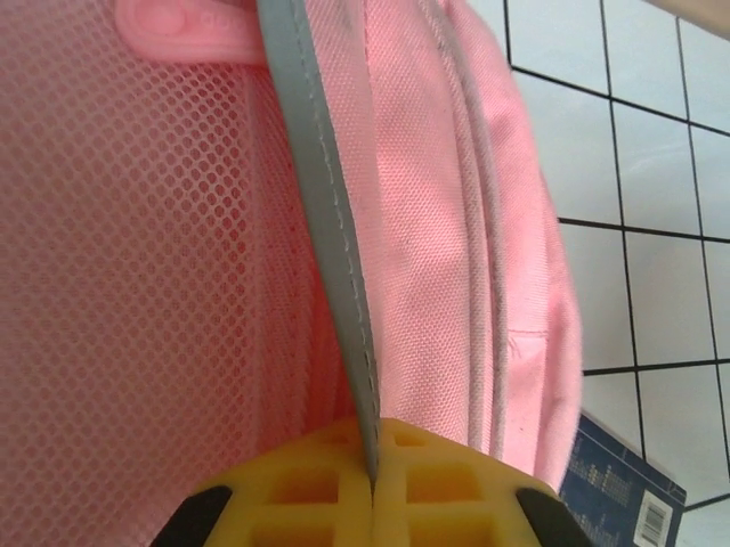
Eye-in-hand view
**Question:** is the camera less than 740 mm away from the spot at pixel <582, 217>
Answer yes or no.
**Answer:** Yes.

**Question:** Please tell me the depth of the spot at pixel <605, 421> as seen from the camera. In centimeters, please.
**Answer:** 29.3

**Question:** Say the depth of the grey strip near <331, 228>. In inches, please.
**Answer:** 3.1

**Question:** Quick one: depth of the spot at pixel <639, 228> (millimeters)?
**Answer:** 334

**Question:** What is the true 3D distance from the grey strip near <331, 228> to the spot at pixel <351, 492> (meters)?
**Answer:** 0.042

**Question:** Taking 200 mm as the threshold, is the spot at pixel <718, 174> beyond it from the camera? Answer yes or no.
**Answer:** Yes.

